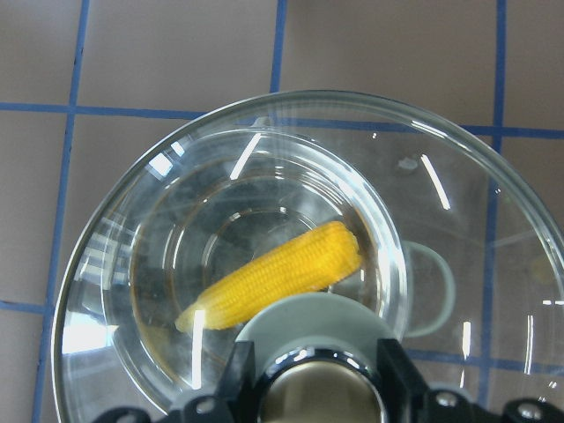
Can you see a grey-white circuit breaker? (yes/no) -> No
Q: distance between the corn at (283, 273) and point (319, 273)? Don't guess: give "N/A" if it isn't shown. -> 0.028 metres
